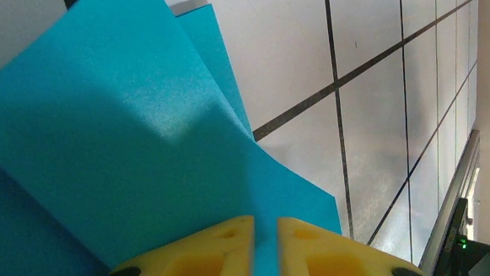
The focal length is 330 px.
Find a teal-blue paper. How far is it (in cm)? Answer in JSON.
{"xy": [114, 126], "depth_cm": 6.6}
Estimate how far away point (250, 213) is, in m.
0.094
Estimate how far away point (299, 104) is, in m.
0.126
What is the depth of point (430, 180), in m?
0.313
